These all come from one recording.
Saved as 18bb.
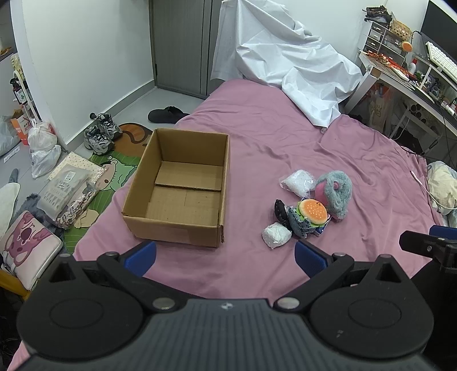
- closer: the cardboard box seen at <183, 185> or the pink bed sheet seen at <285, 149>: The cardboard box.
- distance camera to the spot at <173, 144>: 423 mm.
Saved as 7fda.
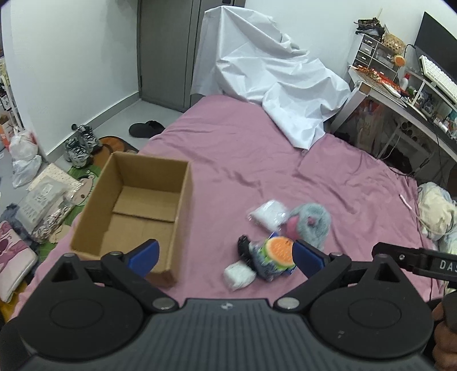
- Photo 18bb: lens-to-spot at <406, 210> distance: 431 mm.
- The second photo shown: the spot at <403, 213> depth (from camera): 477 mm.
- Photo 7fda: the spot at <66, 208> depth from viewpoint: 783 mm.
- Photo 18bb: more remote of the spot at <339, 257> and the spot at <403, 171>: The spot at <403, 171>.
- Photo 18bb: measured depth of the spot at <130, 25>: 979 mm.
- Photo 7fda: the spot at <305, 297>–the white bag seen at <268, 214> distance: 328 mm.
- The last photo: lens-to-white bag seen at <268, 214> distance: 385 mm.
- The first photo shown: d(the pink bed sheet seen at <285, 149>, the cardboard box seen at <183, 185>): 273 mm.
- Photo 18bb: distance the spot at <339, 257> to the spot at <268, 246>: 290 mm.
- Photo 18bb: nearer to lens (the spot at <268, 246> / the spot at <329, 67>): The spot at <268, 246>.
